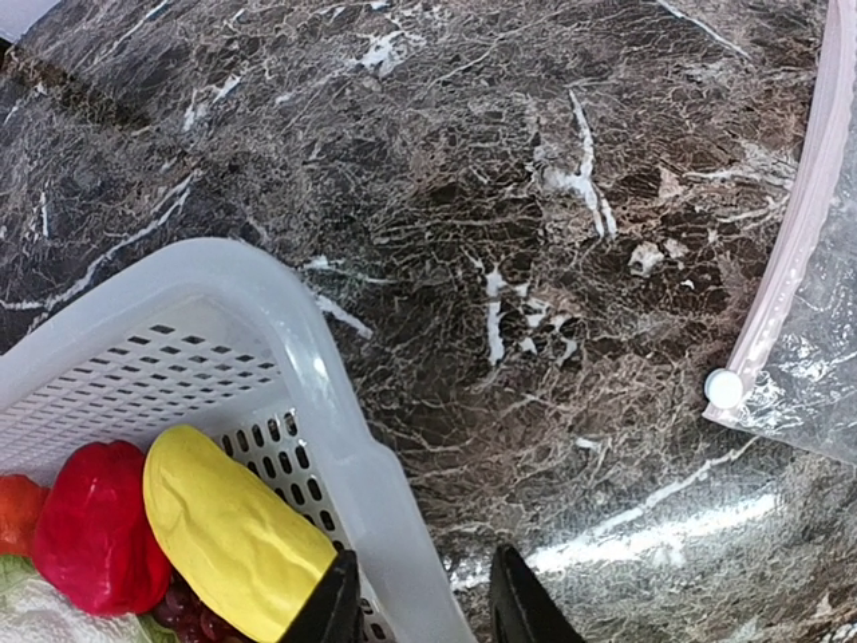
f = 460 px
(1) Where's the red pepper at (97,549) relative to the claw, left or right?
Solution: Pretty sure it's left.
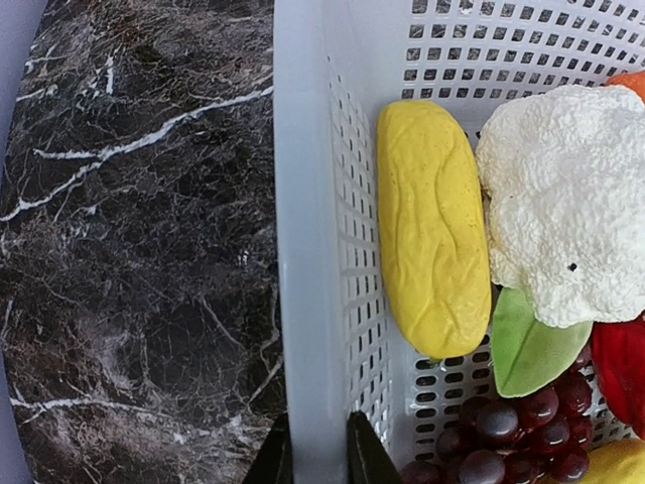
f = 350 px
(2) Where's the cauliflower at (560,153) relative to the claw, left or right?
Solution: Pretty sure it's right.
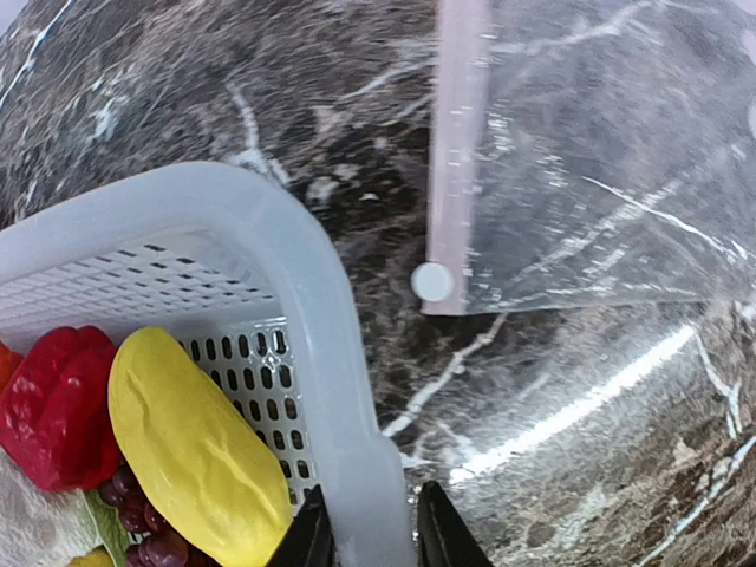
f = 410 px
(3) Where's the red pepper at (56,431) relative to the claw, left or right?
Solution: Pretty sure it's left.
